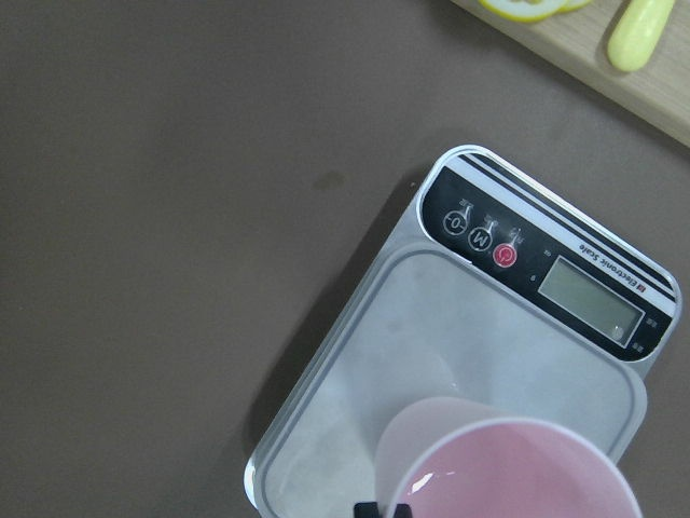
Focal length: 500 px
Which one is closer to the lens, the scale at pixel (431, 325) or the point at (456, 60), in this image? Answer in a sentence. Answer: Of the scale at pixel (431, 325) and the point at (456, 60), the camera is closer to the scale at pixel (431, 325).
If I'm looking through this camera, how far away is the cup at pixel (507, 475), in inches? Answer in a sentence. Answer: The camera sees the cup at pixel (507, 475) at a depth of 8.7 inches.
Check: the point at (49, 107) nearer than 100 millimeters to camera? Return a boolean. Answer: false
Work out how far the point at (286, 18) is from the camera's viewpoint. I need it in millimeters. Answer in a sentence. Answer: The camera sees the point at (286, 18) at a depth of 252 millimeters.
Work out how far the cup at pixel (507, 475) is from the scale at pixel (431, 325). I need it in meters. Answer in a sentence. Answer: The vector from the cup at pixel (507, 475) to the scale at pixel (431, 325) has a length of 0.073 meters.
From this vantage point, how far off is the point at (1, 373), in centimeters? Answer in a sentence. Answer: Along the camera's viewing axis, the point at (1, 373) is 24.5 centimeters out.
